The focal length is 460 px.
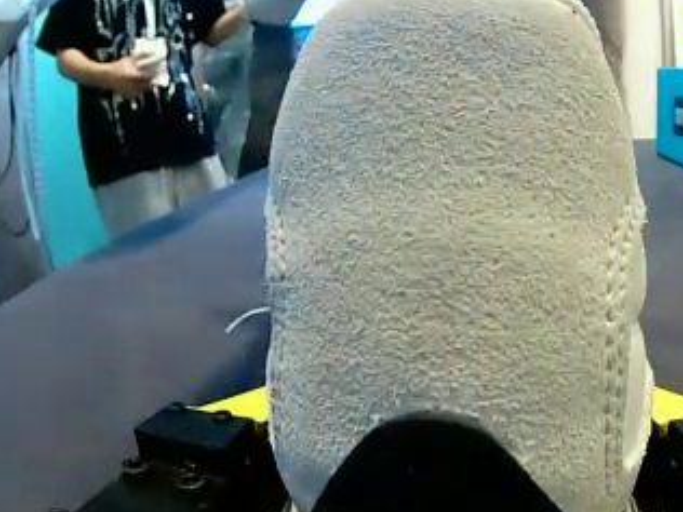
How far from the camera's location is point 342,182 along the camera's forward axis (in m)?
0.068

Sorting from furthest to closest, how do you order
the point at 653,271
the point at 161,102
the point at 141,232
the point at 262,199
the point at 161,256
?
the point at 161,102 > the point at 262,199 > the point at 141,232 > the point at 161,256 > the point at 653,271

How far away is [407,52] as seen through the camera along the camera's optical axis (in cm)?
6.3

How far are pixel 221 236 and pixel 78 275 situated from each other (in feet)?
0.451

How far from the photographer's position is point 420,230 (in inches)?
2.47

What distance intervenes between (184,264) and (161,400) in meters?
0.176

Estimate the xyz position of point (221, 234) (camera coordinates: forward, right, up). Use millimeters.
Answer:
(408, -111, 18)

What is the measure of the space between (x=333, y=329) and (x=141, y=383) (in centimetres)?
16.5

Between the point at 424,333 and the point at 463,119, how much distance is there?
31mm

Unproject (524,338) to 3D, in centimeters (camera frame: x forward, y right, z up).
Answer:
(5.8, 2.5, -1.2)

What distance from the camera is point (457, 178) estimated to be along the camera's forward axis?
2.43 inches

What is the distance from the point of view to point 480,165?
0.061 m

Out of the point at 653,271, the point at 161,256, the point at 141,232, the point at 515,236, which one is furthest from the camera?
the point at 141,232

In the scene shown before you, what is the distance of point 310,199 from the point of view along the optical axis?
7.1 centimetres

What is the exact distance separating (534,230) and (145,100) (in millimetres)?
1036

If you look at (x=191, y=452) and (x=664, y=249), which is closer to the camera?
(x=191, y=452)

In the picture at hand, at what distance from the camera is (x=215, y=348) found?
0.720 feet

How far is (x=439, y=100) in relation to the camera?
6.2 cm

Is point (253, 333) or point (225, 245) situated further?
point (225, 245)

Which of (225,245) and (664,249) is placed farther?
(225,245)

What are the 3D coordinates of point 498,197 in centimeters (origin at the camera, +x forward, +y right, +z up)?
(6.0, 2.2, 0.8)

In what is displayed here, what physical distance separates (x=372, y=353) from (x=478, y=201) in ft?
0.086

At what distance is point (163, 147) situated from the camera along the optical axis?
3.192ft
